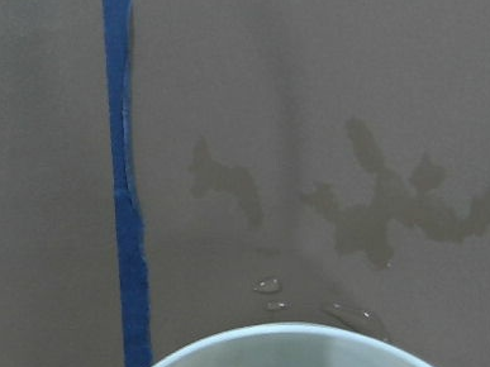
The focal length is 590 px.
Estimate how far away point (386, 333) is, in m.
0.185
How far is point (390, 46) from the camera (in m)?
0.180
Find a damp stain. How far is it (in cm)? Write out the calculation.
Pixel: (214, 176)
Endpoints: (193, 163), (262, 212)
Size in the image = sqrt((262 - 193)^2 + (212 - 163)^2) = 85 px
Physical size ≈ 2.8 cm
Distance from the camera = focal length * physical size / size in the image = 590 * 2.8 / 85 = 19.4 cm
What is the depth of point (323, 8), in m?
0.183
